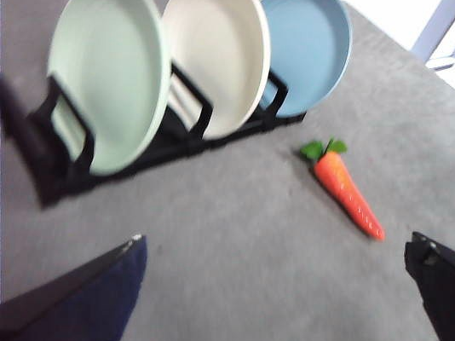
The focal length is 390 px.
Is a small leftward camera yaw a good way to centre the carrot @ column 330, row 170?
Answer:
No
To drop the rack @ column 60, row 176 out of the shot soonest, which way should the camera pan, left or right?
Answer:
Right
